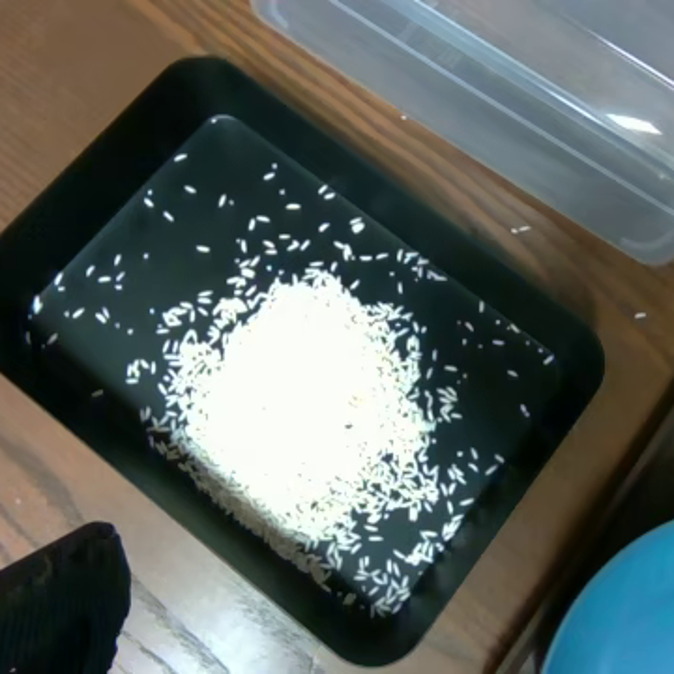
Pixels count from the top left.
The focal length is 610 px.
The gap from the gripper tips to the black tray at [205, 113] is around 316mm.
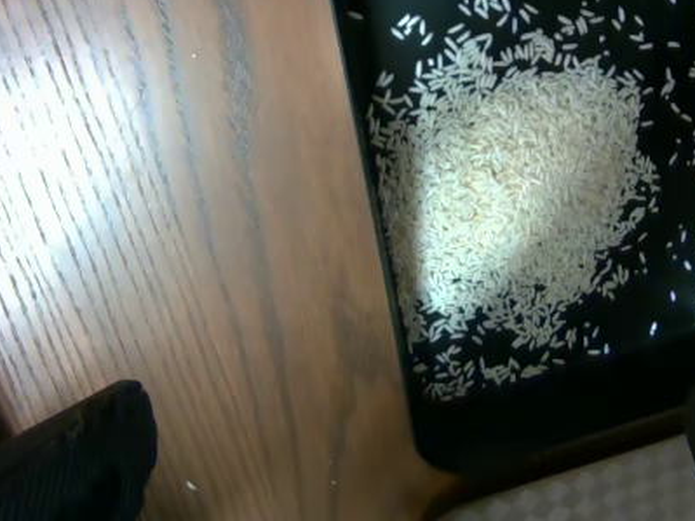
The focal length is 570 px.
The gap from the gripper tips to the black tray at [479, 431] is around 203mm.
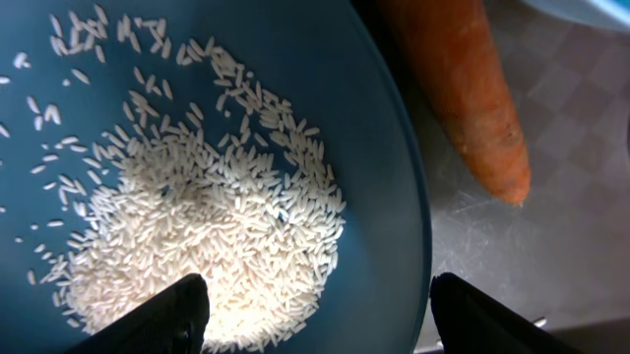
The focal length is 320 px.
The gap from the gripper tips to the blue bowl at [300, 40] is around 77mm.
